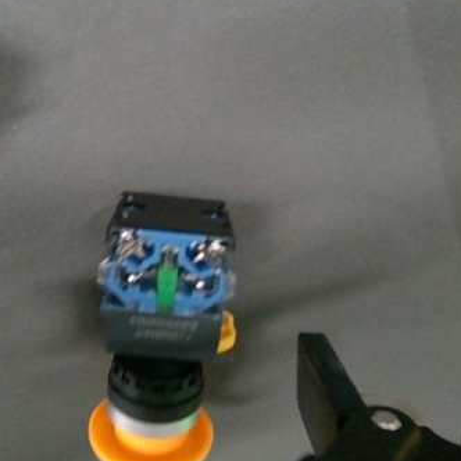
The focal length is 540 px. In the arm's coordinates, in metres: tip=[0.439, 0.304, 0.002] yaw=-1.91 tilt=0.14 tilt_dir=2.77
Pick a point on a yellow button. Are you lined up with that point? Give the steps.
Yellow button: at (163, 296)
Where the gripper would land: (135, 360)
Error right in the picture ≈ 0.009 m
Error up in the picture ≈ 0.025 m
Picture right, in the arm's axes = (cos(yaw), sin(yaw)) = (cos(-1.91), sin(-1.91)) = (-0.333, -0.943)
Picture up, in the arm's axes = (-sin(yaw), cos(yaw)) = (0.943, -0.333)
Move = error right × picture right + error up × picture up = 0.009 × (-0.333, -0.943) + 0.025 × (0.943, -0.333) = (0.021, -0.017) m
Target = tip + move = (0.439, 0.304) + (0.021, -0.017) = (0.460, 0.287) m
Distance to move = √(0.021² + (-0.017)²) = 0.027 m
Lined up (within 0.02 m)? 0.027 ≥ 0.02, so no
